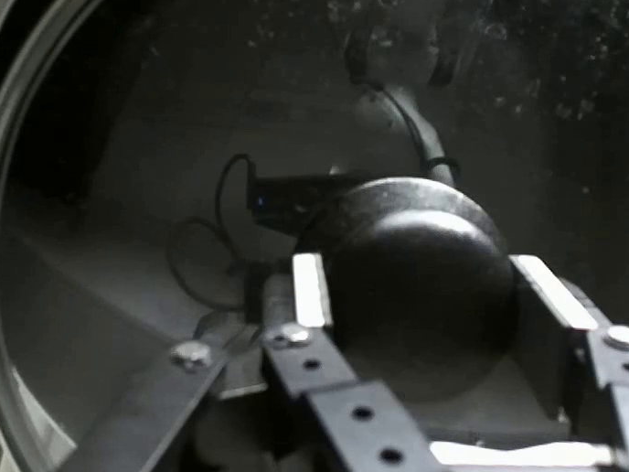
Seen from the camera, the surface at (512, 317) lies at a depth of 6.3 in.
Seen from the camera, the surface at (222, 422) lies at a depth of 4.5 in.
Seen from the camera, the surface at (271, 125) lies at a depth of 8.3 in.
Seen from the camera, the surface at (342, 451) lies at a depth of 3.6 in.
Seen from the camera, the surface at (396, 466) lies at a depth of 3.5 in.
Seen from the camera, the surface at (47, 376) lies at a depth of 8.4 in.
